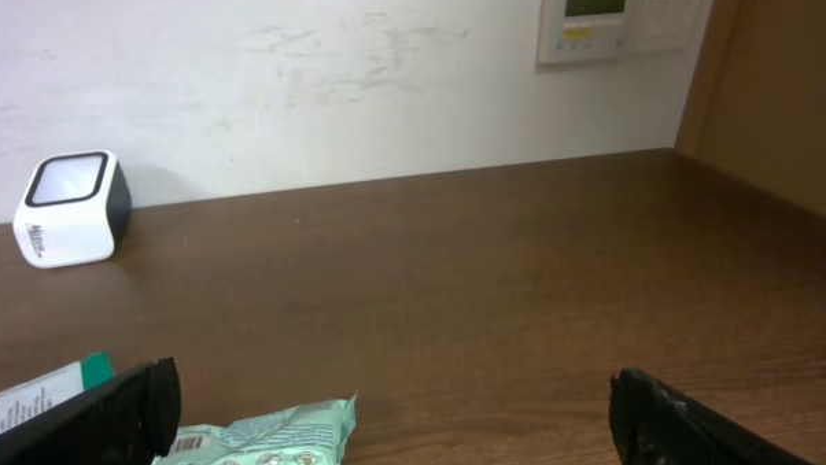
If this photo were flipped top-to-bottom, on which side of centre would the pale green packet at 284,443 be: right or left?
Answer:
left
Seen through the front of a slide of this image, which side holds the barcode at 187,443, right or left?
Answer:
left
